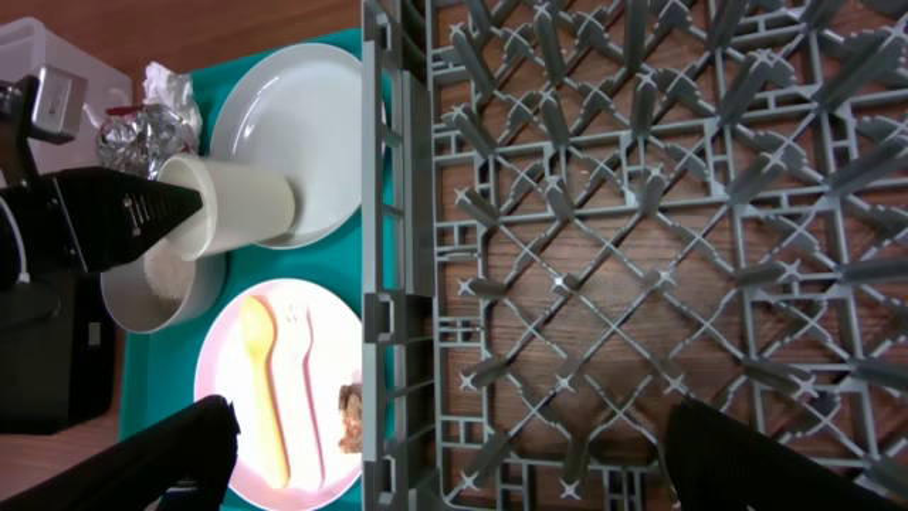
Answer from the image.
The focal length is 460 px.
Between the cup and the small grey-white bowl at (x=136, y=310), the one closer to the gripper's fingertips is the cup.
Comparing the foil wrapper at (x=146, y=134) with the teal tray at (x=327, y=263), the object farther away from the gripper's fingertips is the foil wrapper.
